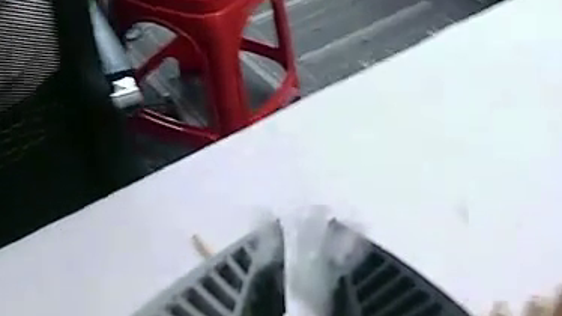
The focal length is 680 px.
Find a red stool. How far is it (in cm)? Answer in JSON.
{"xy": [206, 18], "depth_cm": 129.0}
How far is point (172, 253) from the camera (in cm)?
45.1
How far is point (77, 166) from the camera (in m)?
0.746
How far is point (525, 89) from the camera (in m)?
0.579
